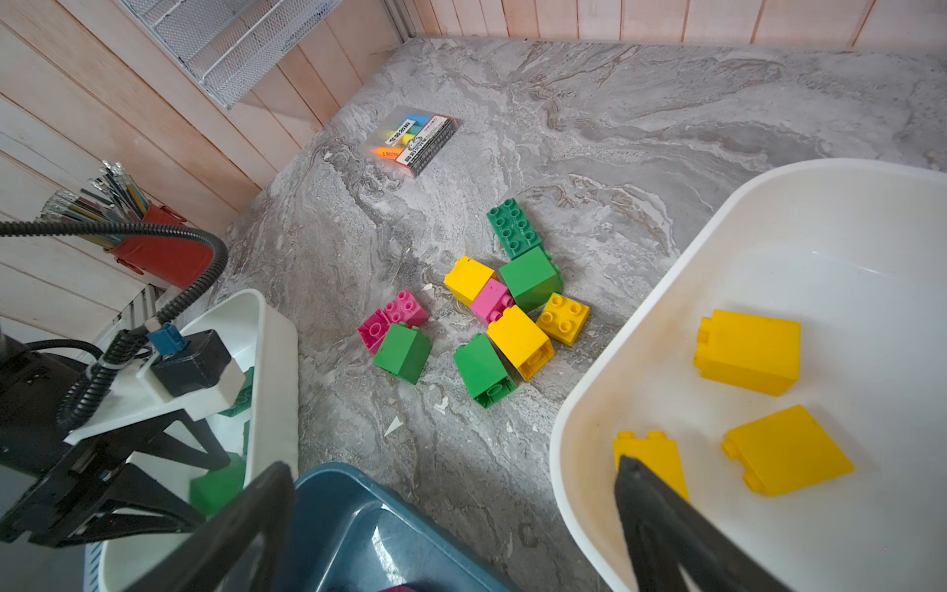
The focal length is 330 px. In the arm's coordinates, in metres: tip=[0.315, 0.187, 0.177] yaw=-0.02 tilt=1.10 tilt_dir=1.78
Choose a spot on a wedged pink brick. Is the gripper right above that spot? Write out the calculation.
Wedged pink brick: at (490, 300)
Where the gripper would land: (546, 503)
Offset right in the picture ≈ -0.019 m
Offset up in the picture ≈ 0.136 m
Picture right, in the arm's axes = (cos(yaw), sin(yaw)) = (cos(-0.02), sin(-0.02)) = (1.000, -0.020)
Picture up, in the arm's axes = (-sin(yaw), cos(yaw)) = (0.020, 1.000)
Move = offset right × picture right + offset up × picture up = -0.019 × (1.000, -0.020) + 0.136 × (0.020, 1.000) = (-0.016, 0.136) m
Target = tip + move = (0.315, 0.187) + (-0.016, 0.136) = (0.299, 0.323) m
Distance to move = √((-0.016)² + 0.136²) = 0.137 m
Lined up (within 0.02 m)? 0.137 ≥ 0.02, so no
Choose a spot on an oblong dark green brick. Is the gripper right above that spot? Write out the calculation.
Oblong dark green brick: at (512, 228)
Where the gripper would land: (546, 503)
Offset right in the picture ≈ 0.006 m (measured parallel to the ground, though from here the point appears left of the landing spot)
Offset up in the picture ≈ 0.211 m
Picture right, in the arm's axes = (cos(yaw), sin(yaw)) = (cos(-0.02), sin(-0.02)) = (1.000, -0.020)
Picture up, in the arm's axes = (-sin(yaw), cos(yaw)) = (0.020, 1.000)
Move = offset right × picture right + offset up × picture up = 0.006 × (1.000, -0.020) + 0.211 × (0.020, 1.000) = (0.010, 0.211) m
Target = tip + move = (0.315, 0.187) + (0.010, 0.211) = (0.325, 0.398) m
Distance to move = √(0.010² + 0.211²) = 0.211 m
Lined up (within 0.02 m)? 0.211 ≥ 0.02, so no
